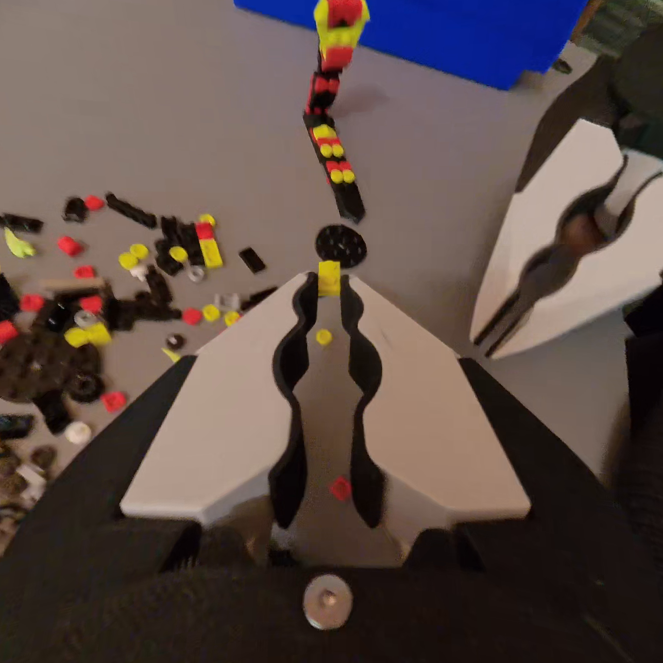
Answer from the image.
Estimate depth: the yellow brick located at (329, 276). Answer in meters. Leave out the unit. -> 0.147
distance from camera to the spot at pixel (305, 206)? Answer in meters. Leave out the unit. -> 0.261
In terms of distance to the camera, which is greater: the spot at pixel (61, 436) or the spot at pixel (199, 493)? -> spot at pixel (61, 436)
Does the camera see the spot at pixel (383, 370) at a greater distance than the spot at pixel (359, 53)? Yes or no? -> no
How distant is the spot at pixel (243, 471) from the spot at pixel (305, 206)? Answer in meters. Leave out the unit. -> 0.217
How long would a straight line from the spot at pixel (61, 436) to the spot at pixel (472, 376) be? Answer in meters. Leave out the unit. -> 0.163
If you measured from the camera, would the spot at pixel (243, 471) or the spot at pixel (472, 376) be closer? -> spot at pixel (243, 471)
